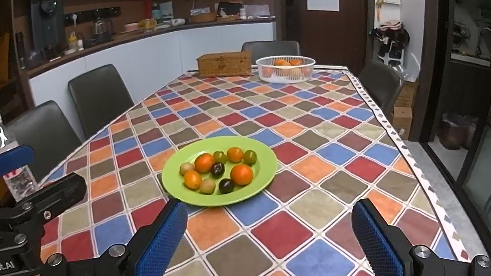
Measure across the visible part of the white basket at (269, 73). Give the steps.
Physical size ≈ 23.0 cm
Edge pixels: (258, 69), (312, 69)
Size in the image = 312 - 258 = 54 px
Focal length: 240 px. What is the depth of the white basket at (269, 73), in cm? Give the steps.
Depth = focal length · physical size / size in the image = 240 · 23.0 / 54 = 102.2 cm
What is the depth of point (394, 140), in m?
0.54
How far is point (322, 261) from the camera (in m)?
0.28
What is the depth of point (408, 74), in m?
1.90
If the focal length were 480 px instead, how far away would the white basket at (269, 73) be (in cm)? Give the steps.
Depth = focal length · physical size / size in the image = 480 · 23.0 / 54 = 204.4 cm
